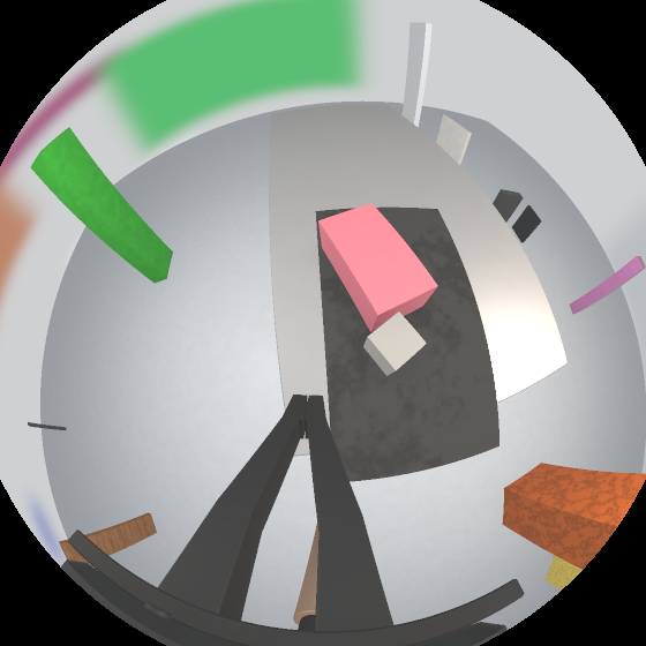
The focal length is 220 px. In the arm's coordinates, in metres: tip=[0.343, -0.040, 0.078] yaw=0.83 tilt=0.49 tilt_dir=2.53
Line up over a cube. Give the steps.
Cube: pixel (393, 344)
Going straight down, the gripper lands at: (326, 402)
Error right in the image ≈ 0.083 m
Error up in the image ≈ 0.068 m
Image right, in the arm's axes = (cos(yaw), sin(yaw)) = (cos(0.83), sin(0.83)) = (0.675, 0.738)
Image up, in the arm's axes = (-sin(yaw), cos(yaw)) = (-0.738, 0.675)
Move = error right × image right + error up × image up = 0.083 × (0.675, 0.738) + 0.068 × (-0.738, 0.675) = (0.006, 0.107) m
Goal = tip + move = (0.343, -0.040) + (0.006, 0.107) = (0.349, 0.067) m
Distance to move = √(0.006² + 0.107²) = 0.107 m
Lined up already (within 0.02 m)? 0.107 ≥ 0.02, so no
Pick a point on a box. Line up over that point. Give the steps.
Box: pixel (375, 264)
Going straight down, the gripper lands at: (326, 402)
Error right in the image ≈ 0.065 m
Error up in the image ≈ 0.171 m
Image right, in the arm's axes = (cos(yaw), sin(yaw)) = (cos(0.83), sin(0.83)) = (0.675, 0.738)
Image up, in the arm's axes = (-sin(yaw), cos(yaw)) = (-0.738, 0.675)
Move = error right × image right + error up × image up = 0.065 × (0.675, 0.738) + 0.171 × (-0.738, 0.675) = (-0.082, 0.163) m
Goal = tip + move = (0.343, -0.040) + (-0.082, 0.163) = (0.261, 0.123) m
Distance to move = √((-0.082)² + 0.163²) = 0.182 m
Lined up already (within 0.02 m)? 0.182 ≥ 0.02, so no
